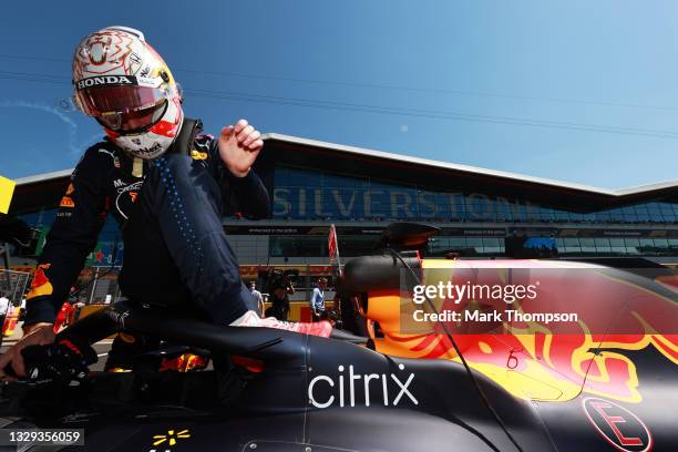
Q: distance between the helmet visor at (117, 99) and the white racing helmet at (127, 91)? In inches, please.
about 1.2 inches
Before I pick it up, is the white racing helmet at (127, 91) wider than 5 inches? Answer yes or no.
yes
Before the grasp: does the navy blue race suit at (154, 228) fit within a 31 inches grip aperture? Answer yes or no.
yes
